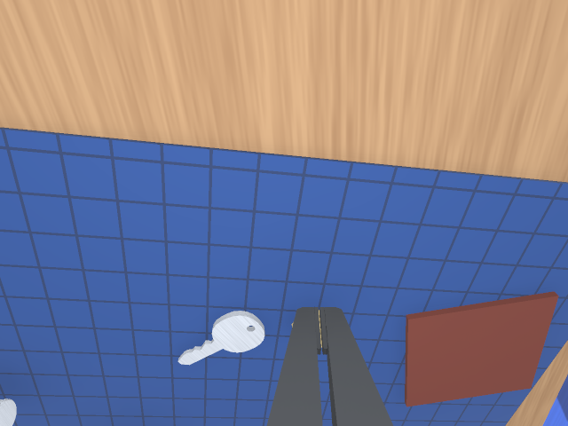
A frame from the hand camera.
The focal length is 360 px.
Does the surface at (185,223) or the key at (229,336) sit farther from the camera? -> Probably the key at (229,336).
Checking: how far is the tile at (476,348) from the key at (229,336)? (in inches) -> Around 5 inches, point to point.
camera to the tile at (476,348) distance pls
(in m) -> The camera is 0.18 meters from the tile at (476,348).
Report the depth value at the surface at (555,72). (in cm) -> Somewhere near 12 centimeters.
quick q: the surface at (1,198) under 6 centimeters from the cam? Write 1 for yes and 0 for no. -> 0
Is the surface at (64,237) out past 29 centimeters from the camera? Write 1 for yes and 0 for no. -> 0
